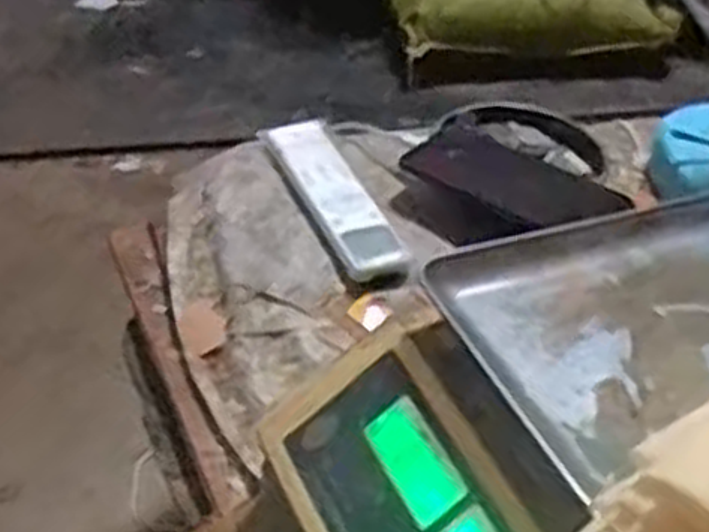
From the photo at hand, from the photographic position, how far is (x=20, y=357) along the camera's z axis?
130.8 centimetres

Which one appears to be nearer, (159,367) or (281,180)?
(159,367)

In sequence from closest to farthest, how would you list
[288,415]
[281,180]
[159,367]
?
[288,415] < [159,367] < [281,180]

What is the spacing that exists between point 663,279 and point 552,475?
148mm

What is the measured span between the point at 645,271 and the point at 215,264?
305 millimetres

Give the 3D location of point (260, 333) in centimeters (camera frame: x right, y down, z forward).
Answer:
(-6.2, 4.3, 73.5)

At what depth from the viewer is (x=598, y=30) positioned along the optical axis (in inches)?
69.95

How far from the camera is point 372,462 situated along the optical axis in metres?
0.559

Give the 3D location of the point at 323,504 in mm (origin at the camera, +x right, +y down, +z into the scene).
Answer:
(-16, 116, 559)

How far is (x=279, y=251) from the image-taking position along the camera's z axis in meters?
0.781

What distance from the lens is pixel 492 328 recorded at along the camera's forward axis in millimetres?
550

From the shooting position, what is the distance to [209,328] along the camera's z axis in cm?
73.8

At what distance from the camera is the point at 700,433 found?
40.8 centimetres

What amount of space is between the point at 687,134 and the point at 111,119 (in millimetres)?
1044

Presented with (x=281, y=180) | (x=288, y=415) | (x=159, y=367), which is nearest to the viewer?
(x=288, y=415)

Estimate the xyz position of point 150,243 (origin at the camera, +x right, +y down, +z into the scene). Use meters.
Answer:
(-0.148, -0.017, 0.814)

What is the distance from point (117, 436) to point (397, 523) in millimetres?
719

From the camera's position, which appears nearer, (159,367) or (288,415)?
(288,415)

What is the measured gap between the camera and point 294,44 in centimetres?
183.0

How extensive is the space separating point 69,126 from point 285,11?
41.4cm

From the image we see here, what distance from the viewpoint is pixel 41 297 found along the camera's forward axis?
4.510 ft

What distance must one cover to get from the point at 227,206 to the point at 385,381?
287 mm
